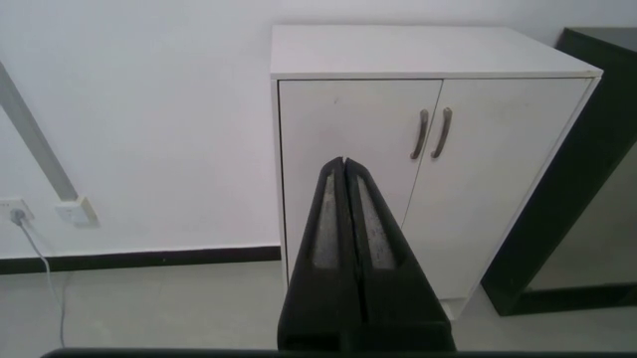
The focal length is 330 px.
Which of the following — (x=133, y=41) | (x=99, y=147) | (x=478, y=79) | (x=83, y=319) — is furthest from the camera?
(x=83, y=319)

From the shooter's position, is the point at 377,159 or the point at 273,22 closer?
the point at 377,159

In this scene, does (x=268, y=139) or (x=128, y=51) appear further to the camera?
(x=268, y=139)

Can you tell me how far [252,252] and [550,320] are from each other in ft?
3.424

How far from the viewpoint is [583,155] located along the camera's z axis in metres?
0.732

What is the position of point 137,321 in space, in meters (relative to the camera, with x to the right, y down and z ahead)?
(-0.565, 0.439, 1.028)

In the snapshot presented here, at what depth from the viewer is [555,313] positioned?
3.616ft

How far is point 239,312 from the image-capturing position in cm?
105.5

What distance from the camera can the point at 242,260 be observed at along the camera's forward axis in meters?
1.164

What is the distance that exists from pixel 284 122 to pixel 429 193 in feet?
1.117

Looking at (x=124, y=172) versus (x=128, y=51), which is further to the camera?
(x=124, y=172)

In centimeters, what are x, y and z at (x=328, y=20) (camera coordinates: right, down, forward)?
(2.7, -35.6, 71.3)

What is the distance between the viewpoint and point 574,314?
1107mm

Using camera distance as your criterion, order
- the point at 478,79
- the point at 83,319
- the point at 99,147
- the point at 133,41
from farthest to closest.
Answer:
the point at 83,319 → the point at 99,147 → the point at 133,41 → the point at 478,79

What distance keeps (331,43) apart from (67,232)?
3.328 ft

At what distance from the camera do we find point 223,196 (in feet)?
3.261

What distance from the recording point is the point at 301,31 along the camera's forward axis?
25.63 inches

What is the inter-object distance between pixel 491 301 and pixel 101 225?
130.2cm

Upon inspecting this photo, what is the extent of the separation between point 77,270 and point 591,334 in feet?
5.779

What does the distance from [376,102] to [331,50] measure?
0.125 m

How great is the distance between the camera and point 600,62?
27.06 inches

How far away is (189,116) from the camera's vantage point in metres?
0.824

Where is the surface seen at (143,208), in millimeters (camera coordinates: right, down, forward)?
(-529, 78, 998)
